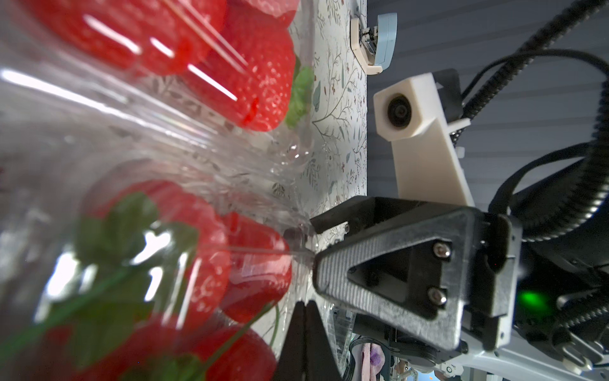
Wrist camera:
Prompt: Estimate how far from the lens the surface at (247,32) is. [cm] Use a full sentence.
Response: The surface at (247,32) lies at roughly 7.6 cm from the camera.

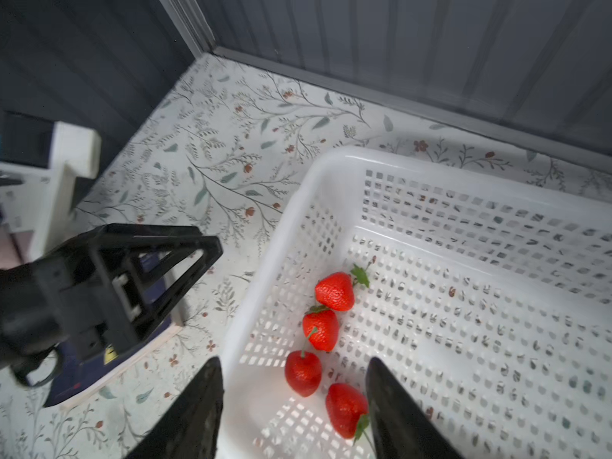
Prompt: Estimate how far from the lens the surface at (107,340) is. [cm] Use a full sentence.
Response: The surface at (107,340) lies at roughly 15.3 cm from the camera.

